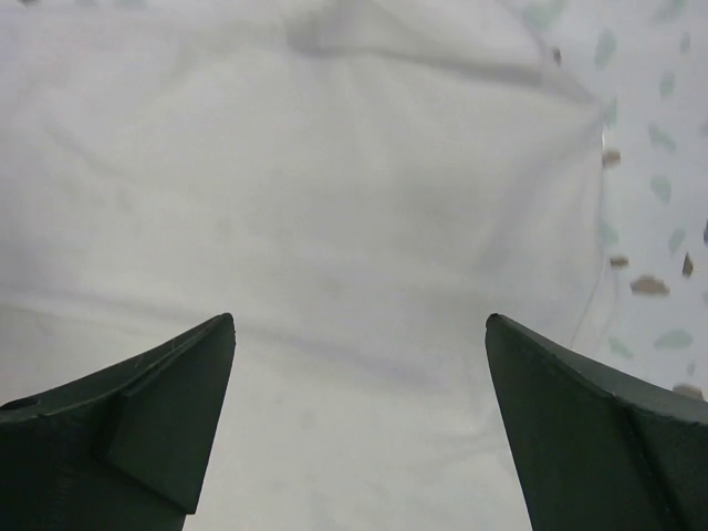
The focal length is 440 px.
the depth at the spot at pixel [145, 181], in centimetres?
27.9 cm
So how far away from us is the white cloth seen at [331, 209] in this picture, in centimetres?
26.4 cm
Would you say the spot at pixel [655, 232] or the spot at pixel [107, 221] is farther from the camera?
The spot at pixel [107, 221]
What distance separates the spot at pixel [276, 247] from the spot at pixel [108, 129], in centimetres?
13.2 cm
